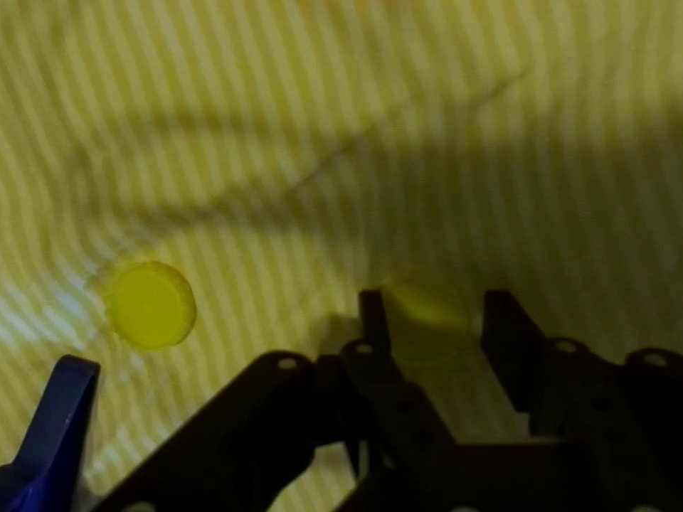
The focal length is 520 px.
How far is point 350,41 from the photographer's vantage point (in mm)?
157

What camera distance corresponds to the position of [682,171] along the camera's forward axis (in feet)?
0.47

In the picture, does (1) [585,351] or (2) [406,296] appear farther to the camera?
(2) [406,296]

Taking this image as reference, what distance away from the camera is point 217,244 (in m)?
0.18

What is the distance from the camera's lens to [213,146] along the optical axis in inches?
6.69

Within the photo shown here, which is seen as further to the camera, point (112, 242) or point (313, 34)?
point (112, 242)

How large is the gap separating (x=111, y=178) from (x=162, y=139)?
0.02m

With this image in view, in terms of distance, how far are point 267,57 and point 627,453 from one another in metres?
0.14

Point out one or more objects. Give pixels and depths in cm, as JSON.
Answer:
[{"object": "bedspread", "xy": [282, 85], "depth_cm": 16.3}, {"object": "yellow disc", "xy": [427, 331], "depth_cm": 16.8}]

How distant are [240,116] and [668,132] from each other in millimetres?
125

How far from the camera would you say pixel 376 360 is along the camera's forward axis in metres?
0.12

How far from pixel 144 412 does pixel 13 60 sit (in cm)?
13.3

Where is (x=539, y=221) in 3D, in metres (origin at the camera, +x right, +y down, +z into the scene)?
(0.059, -0.010, 0.155)

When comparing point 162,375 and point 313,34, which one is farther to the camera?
point 162,375

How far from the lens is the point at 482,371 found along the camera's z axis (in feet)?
0.55

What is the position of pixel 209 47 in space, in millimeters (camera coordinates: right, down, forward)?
(-42, -66, 166)

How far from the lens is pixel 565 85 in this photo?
0.483ft

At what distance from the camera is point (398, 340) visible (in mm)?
170
